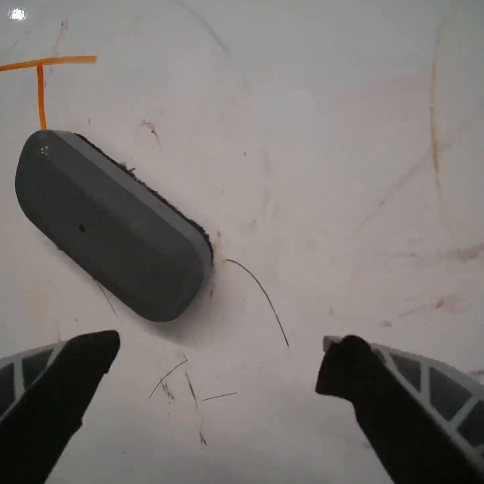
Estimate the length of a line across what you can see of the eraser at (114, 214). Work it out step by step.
Physical size ~ 5.8 cm
Endpoints: (76, 263), (140, 181)
Size in pixels = sqrt((140 - 76)**2 + (263 - 181)**2) = 104 px
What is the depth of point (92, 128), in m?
0.176
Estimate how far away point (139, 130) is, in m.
0.167
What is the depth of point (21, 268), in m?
0.235
